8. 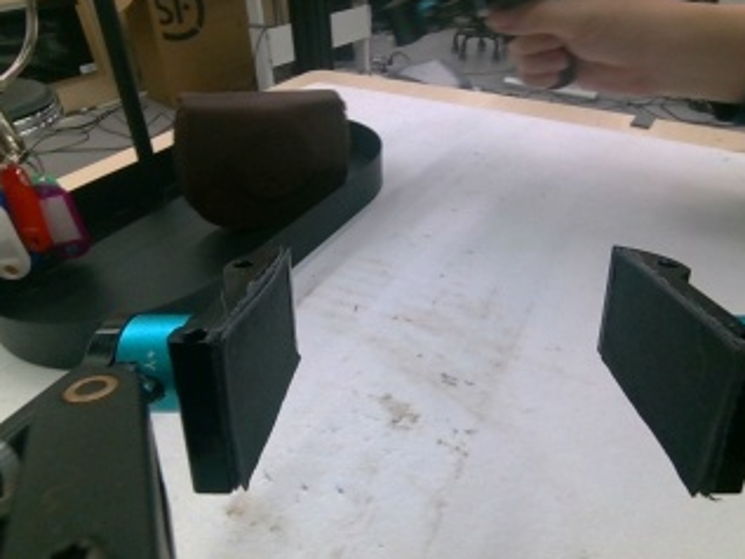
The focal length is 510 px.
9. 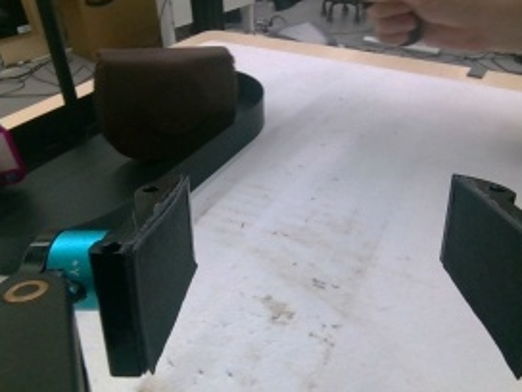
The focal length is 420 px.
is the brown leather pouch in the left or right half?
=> left
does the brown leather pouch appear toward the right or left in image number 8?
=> left
